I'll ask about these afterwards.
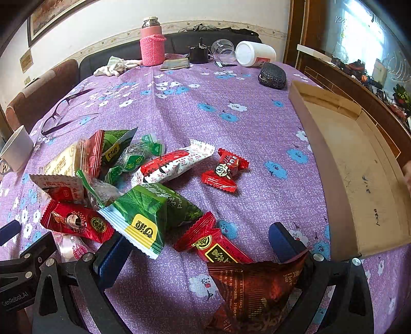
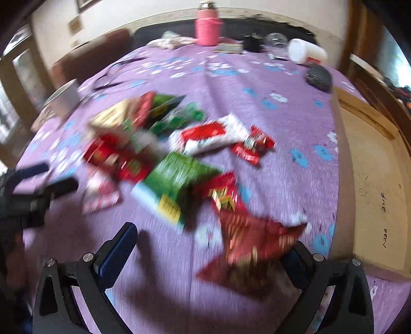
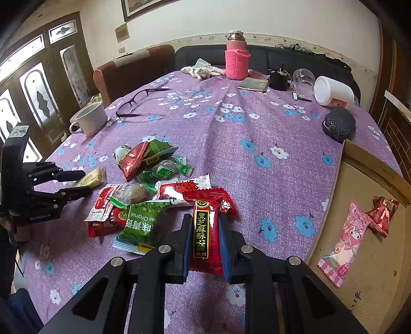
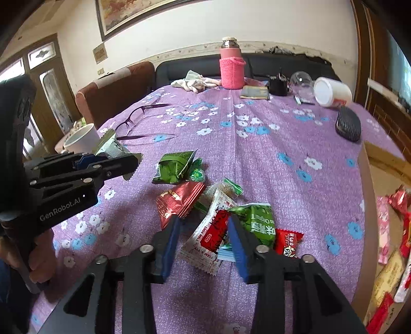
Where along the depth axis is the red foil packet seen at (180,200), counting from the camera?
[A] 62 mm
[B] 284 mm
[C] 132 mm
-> [C] 132 mm
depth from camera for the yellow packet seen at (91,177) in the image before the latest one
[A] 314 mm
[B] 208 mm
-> [B] 208 mm
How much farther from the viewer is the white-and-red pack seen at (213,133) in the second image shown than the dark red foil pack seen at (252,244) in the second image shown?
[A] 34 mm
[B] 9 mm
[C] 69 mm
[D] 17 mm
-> [C] 69 mm
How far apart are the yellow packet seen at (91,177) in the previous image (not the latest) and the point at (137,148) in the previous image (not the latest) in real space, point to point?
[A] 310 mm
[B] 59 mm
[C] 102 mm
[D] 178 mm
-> [C] 102 mm
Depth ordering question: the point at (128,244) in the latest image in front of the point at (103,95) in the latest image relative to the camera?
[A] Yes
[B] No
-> [A] Yes
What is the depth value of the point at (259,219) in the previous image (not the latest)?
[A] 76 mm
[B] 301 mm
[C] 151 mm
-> [C] 151 mm
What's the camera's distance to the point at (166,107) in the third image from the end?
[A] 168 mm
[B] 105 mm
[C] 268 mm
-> [A] 168 mm
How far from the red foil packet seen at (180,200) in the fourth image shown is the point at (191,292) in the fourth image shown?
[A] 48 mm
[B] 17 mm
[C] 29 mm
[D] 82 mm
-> [D] 82 mm
